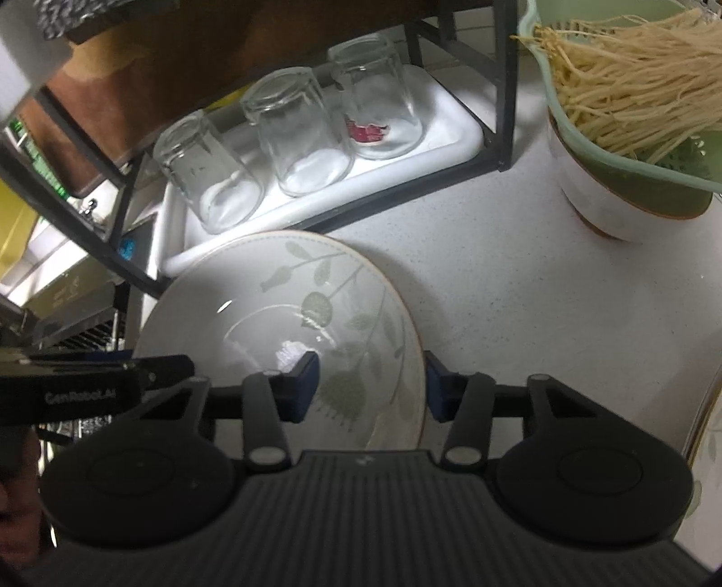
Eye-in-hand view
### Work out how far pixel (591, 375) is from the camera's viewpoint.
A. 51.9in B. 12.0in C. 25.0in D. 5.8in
D. 5.8in

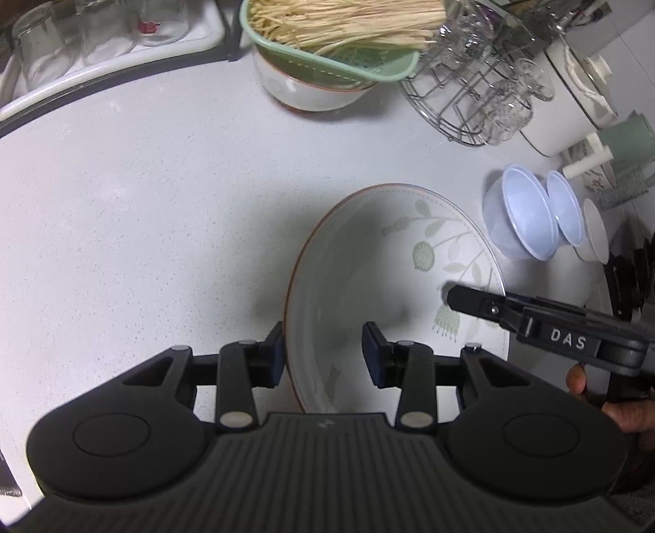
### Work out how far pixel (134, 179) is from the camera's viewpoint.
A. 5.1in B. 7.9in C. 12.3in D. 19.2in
B. 7.9in

